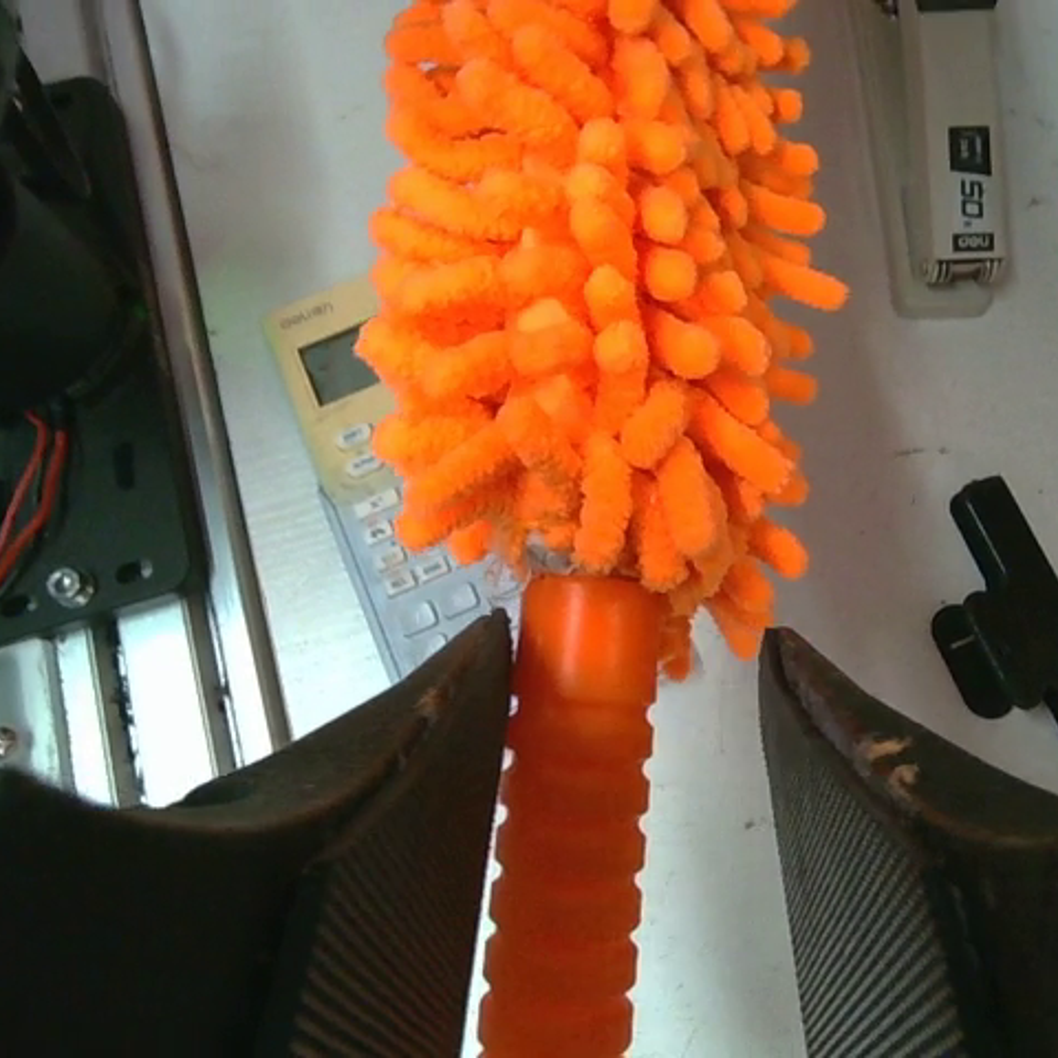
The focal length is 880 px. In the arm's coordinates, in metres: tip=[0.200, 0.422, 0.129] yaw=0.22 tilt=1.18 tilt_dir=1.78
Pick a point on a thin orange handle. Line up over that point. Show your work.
Thin orange handle: pixel (558, 959)
Where the gripper would land: (638, 640)
Offset right in the picture ≈ -0.011 m
Offset up in the picture ≈ -0.050 m
Picture right, in the arm's axes = (cos(yaw), sin(yaw)) = (cos(0.22), sin(0.22)) = (0.976, 0.218)
Picture up, in the arm's axes = (-sin(yaw), cos(yaw)) = (-0.218, 0.976)
Move = offset right × picture right + offset up × picture up = -0.011 × (0.976, 0.218) + (-0.050) × (-0.218, 0.976) = (0.000, -0.051) m
Target = tip + move = (0.200, 0.422) + (0.000, -0.051) = (0.200, 0.371) m
Distance to move = √(0.000² + (-0.051)²) = 0.051 m
Lined up to begin with (within 0.02 m)? 0.051 ≥ 0.02, so no
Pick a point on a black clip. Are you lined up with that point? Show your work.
Black clip: pixel (1019, 651)
Where the gripper would land: (638, 640)
Offset right in the picture ≈ 0.112 m
Offset up in the picture ≈ 0.017 m
Picture right, in the arm's axes = (cos(yaw), sin(yaw)) = (cos(0.22), sin(0.22)) = (0.976, 0.218)
Picture up, in the arm's axes = (-sin(yaw), cos(yaw)) = (-0.218, 0.976)
Move = offset right × picture right + offset up × picture up = 0.112 × (0.976, 0.218) + 0.017 × (-0.218, 0.976) = (0.106, 0.041) m
Target = tip + move = (0.200, 0.422) + (0.106, 0.041) = (0.306, 0.463) m
Distance to move = √(0.106² + 0.041²) = 0.114 m
Lined up (within 0.02 m)? 0.114 ≥ 0.02, so no
